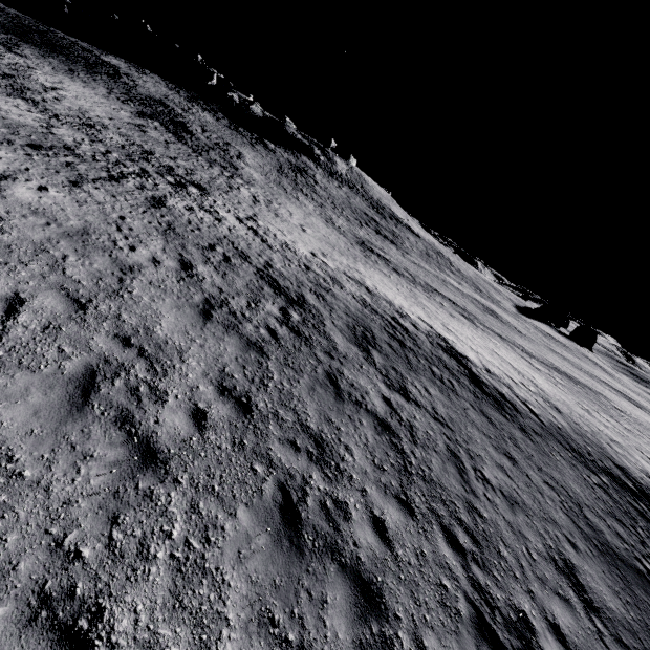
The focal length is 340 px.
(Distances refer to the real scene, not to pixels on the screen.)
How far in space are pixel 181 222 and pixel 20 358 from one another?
32.5ft

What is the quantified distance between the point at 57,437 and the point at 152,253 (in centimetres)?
700

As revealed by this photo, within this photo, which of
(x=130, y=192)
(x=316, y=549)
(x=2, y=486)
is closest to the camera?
(x=2, y=486)

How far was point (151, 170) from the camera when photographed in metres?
19.7

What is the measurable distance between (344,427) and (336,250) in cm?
2153

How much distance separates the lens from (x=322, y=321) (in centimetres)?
1271

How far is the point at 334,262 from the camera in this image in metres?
23.0

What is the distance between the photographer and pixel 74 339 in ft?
20.9

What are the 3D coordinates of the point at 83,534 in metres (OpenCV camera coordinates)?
(-3.05, 2.63, 4.23)

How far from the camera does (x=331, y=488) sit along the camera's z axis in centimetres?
671

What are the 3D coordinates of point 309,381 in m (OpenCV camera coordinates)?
(-0.42, 1.51, 9.11)

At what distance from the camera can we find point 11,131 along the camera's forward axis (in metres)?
13.3

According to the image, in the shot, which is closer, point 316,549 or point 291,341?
point 316,549

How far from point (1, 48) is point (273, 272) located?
36.7m

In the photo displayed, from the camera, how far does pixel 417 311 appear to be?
22.3 metres

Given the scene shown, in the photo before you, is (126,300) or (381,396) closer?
(126,300)

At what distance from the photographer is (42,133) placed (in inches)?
597

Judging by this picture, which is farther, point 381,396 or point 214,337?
point 381,396

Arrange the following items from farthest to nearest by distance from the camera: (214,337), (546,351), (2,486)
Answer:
(546,351), (214,337), (2,486)

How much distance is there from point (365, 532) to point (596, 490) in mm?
10989

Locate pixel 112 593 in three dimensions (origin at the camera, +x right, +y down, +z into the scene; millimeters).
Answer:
(-2502, 3161, 3954)

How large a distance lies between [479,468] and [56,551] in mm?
9764

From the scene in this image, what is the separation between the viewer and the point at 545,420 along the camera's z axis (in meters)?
15.5
